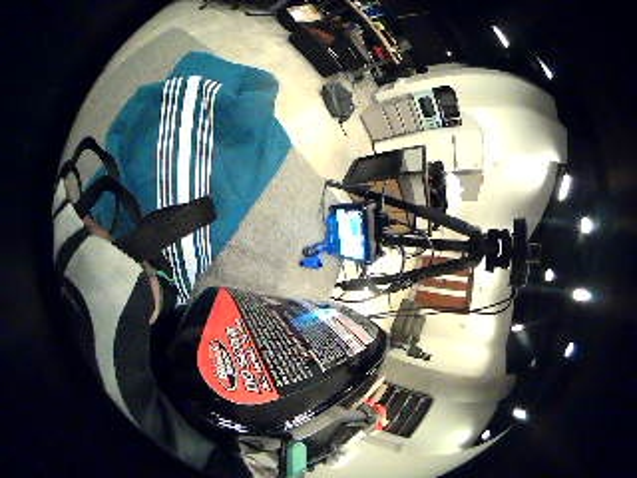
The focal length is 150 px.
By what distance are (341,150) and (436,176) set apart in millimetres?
846

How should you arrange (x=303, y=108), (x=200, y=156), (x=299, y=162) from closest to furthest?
(x=200, y=156) < (x=299, y=162) < (x=303, y=108)

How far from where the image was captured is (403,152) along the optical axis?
1.092 metres

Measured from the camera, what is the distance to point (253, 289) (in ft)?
0.757

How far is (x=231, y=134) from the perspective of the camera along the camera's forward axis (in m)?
0.128

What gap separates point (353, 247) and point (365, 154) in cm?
154.3

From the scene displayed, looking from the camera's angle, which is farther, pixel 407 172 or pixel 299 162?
pixel 407 172

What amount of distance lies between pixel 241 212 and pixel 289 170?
0.128m

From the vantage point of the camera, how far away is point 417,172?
2.994 feet

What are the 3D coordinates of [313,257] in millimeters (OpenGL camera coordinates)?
(-20, -56, -300)

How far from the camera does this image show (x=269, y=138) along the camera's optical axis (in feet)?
0.659

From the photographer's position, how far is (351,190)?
40.5 cm

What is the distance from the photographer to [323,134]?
1058 mm

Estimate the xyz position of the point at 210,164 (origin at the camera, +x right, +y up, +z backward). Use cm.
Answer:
(-13.0, 7.6, -13.7)

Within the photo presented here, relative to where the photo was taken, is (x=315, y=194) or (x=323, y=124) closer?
(x=315, y=194)

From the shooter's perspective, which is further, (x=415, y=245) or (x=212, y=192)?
(x=415, y=245)

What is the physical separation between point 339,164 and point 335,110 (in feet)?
1.573

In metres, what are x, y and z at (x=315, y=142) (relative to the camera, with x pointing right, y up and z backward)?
(-0.057, 0.645, -1.002)

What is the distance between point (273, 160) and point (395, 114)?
1951 millimetres

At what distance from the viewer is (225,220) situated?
0.571 ft

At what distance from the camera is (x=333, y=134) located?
3.739ft

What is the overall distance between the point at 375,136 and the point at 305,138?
1218 millimetres

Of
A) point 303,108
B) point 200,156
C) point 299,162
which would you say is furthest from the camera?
point 303,108
